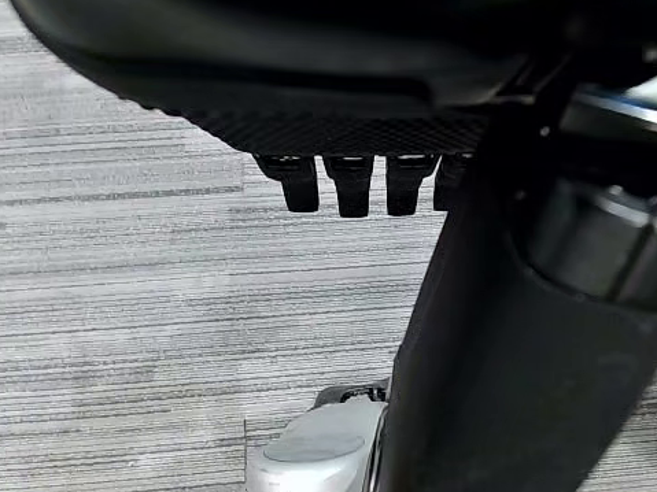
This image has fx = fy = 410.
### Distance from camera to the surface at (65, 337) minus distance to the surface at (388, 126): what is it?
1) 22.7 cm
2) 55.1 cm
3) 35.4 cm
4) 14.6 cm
2)

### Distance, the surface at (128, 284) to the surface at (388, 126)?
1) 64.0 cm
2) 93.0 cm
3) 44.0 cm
1)

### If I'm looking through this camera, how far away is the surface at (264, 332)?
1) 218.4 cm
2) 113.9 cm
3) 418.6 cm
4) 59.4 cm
4)

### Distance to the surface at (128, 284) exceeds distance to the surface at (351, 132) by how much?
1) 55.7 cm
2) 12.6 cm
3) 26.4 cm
1)

